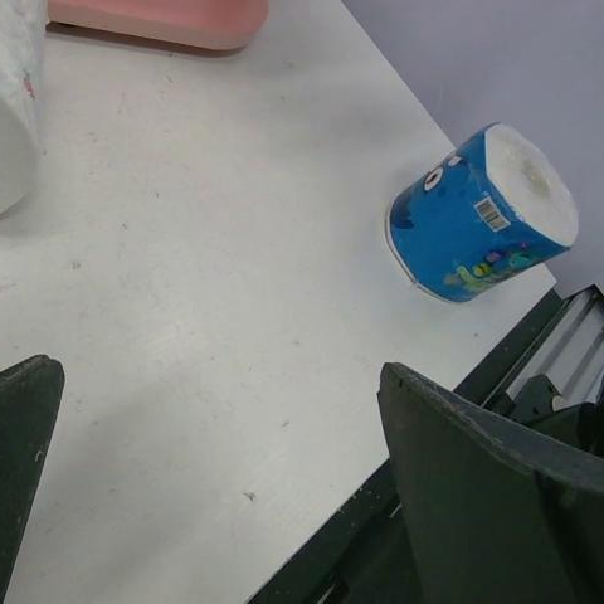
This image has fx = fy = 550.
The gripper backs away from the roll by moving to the left.
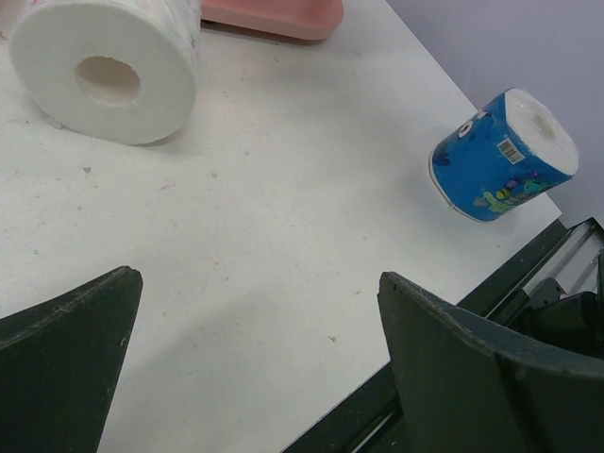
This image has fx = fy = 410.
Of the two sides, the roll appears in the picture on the left.
